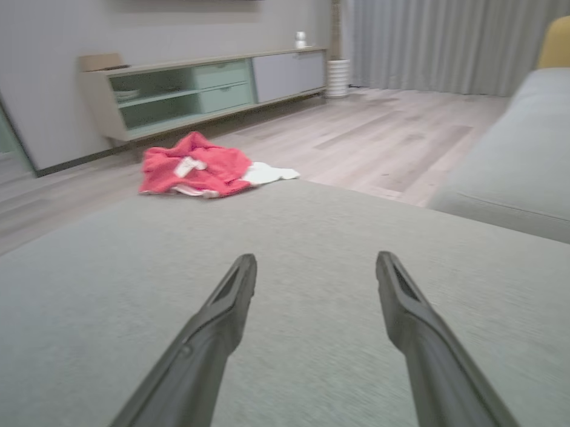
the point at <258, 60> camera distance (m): 2.321
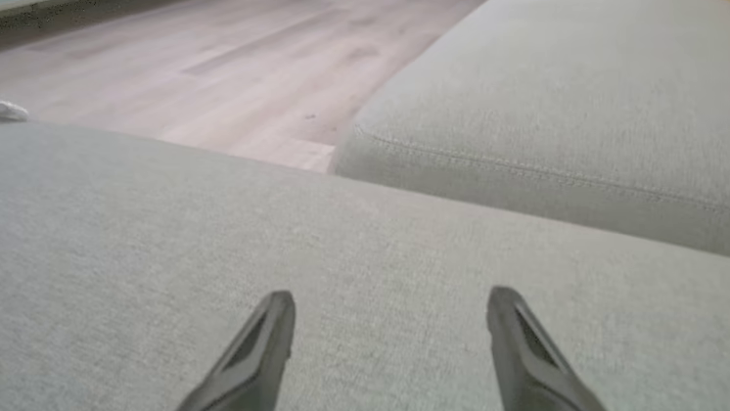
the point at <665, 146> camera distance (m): 0.397
